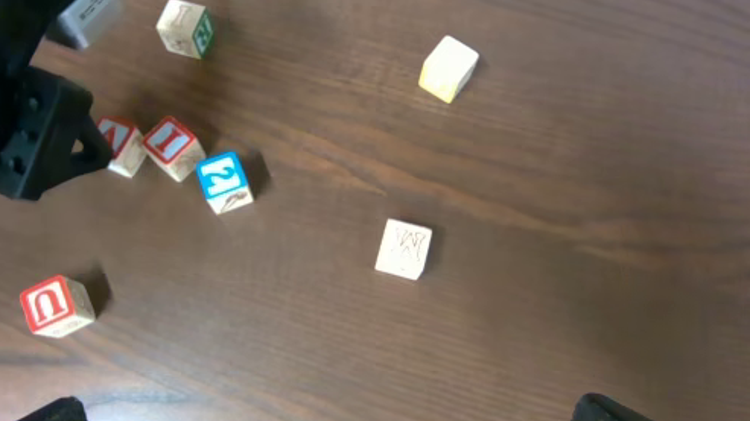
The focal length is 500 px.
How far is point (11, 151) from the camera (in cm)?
24.7
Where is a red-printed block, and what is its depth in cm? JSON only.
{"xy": [58, 309], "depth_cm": 31.9}
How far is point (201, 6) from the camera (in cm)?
38.0
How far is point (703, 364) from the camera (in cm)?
32.7
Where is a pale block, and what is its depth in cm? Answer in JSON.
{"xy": [403, 254], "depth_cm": 32.4}
